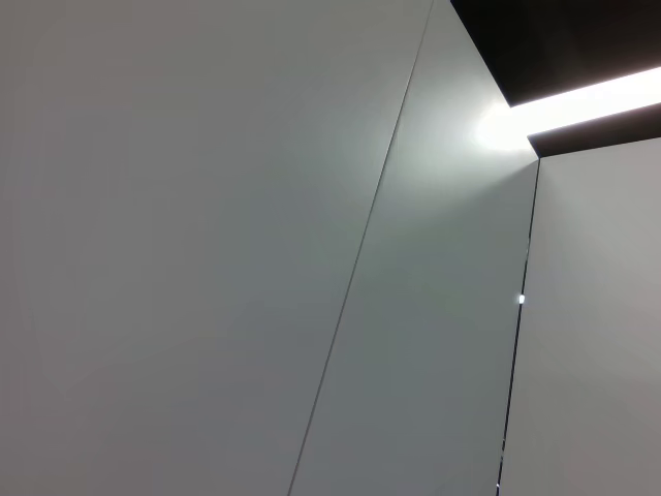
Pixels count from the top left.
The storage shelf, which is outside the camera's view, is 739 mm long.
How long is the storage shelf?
739 mm
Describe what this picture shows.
Plain grey-white panels with thin seams between them rise toward a dark area at the top right, where a bright white strip light is shining.
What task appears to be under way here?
No task is evident; the camera just sees plain panels and a light.
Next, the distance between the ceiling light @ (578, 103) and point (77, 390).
214.0 centimeters
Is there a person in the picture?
No, nobody is visible.
